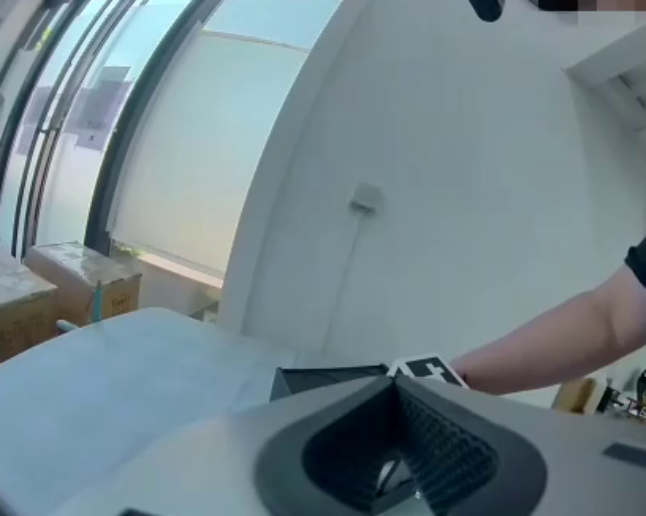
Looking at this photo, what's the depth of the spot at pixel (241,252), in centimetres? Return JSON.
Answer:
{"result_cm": 79.1}
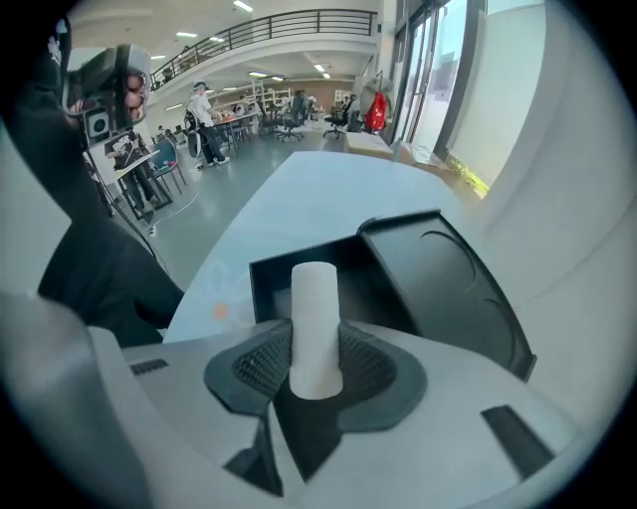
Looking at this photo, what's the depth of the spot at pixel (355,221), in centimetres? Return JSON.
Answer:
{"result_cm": 28.3}
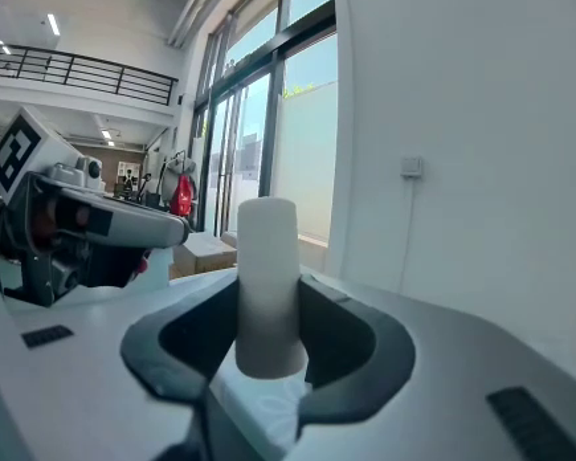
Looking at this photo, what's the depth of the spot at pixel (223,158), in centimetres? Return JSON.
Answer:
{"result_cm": 246.8}
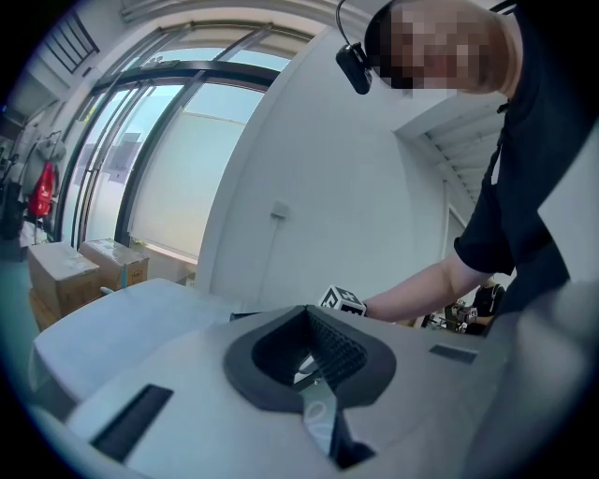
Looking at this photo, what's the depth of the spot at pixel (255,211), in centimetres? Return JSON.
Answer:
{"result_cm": 77.0}
